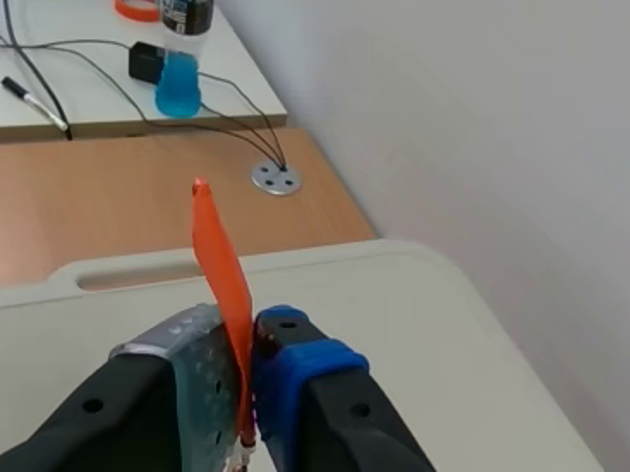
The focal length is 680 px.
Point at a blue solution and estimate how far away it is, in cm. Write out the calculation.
Pixel: (177, 88)
Edge pixels: (178, 54), (178, 117)
Span in pixels = 117 − 54 = 63 px
Real span ≈ 9.0 cm
Distance from the camera = focal length × real span / span in pixels = 680 × 9.0 / 63 = 97.1 cm
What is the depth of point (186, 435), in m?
0.106
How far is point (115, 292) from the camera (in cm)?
48.8
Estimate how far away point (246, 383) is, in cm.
12.6
